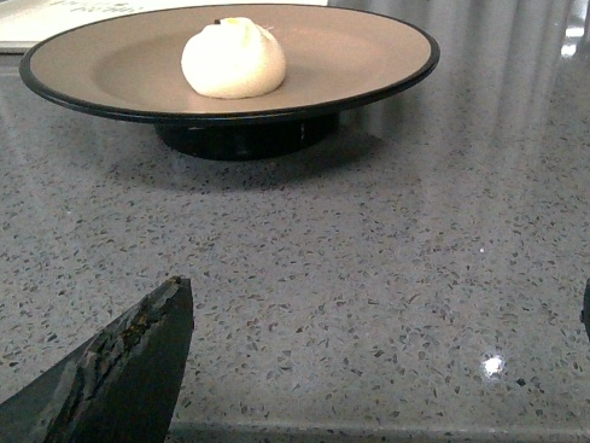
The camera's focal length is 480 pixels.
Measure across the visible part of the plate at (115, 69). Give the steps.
Physical size ≈ 20.6 cm
Edges: (21, 73), (438, 56)
Size in the image = √((438 - 21)² + (73 - 56)²) = 417 px
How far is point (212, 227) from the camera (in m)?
0.20
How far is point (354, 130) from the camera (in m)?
0.28
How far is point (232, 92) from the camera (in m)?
0.26
